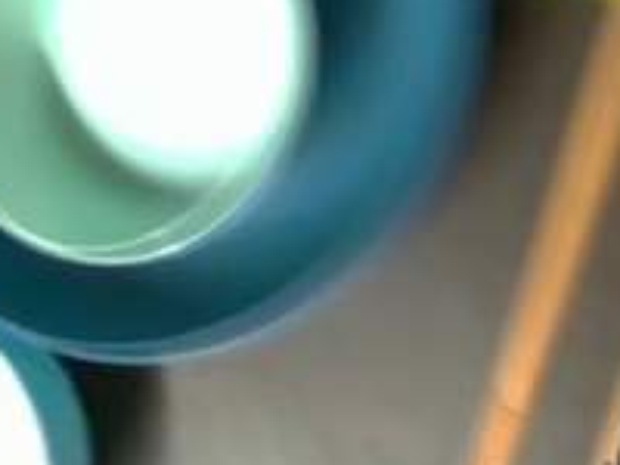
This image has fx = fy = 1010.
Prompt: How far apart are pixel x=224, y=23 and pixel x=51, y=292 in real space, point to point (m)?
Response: 0.100 m.

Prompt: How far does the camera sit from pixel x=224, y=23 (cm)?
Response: 31.1 cm.

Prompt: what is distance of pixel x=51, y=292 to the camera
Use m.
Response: 0.310 m.

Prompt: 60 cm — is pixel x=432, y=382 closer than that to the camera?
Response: Yes.

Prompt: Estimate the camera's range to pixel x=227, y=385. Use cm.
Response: 32.5 cm.

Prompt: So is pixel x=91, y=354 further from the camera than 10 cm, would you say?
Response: Yes.

